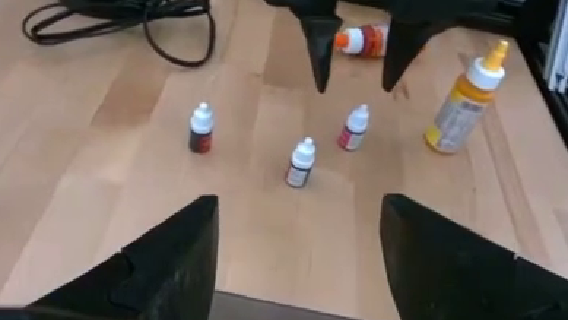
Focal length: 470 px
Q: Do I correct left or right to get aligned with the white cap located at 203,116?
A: left
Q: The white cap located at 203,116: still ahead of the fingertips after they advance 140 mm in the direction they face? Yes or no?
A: yes
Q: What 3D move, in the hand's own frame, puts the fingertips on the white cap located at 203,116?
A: left: 50 mm, down: 61 mm, forward: 273 mm
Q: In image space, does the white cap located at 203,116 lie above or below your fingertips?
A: above
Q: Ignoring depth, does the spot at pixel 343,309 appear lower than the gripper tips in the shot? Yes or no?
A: yes
